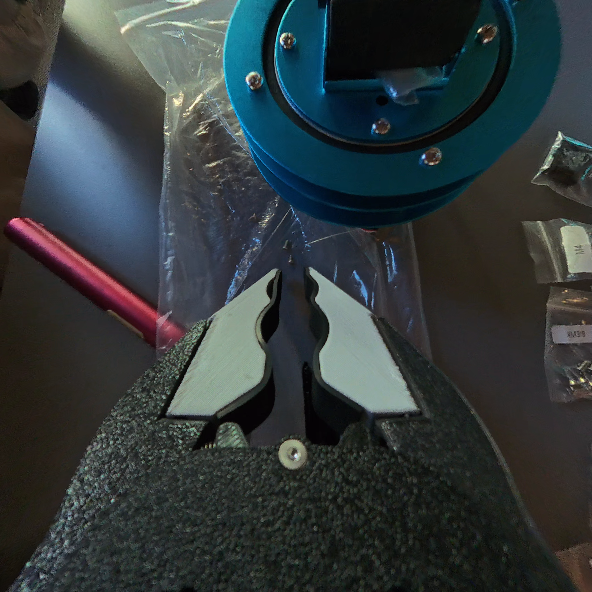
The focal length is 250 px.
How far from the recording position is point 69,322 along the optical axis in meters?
0.169

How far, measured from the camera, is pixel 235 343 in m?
0.084

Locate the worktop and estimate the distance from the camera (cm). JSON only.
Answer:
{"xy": [80, 144], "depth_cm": 18.7}

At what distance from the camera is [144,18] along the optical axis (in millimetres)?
197

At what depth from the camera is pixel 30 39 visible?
0.230 metres

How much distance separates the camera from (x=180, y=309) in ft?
0.531

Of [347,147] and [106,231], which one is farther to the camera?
[106,231]

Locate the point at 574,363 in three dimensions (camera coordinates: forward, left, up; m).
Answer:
(0.139, -0.156, -0.037)

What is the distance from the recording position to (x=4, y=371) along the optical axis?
16.8cm

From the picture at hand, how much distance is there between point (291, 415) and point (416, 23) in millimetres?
172

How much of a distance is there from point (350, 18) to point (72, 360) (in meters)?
0.225

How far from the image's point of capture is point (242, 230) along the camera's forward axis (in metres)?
0.165

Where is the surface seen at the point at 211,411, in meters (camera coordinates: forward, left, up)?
(0.064, 0.022, -0.030)

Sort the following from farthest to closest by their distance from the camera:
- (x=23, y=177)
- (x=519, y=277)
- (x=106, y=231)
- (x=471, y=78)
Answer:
(x=23, y=177) > (x=106, y=231) > (x=519, y=277) > (x=471, y=78)

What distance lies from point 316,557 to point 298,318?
11.9 centimetres

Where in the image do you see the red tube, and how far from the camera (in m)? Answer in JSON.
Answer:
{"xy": [83, 275], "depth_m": 0.154}

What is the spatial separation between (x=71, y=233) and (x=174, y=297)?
93 mm

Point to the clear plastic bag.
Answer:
[208,192]

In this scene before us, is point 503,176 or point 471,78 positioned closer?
point 471,78

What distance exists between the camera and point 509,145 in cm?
8.5
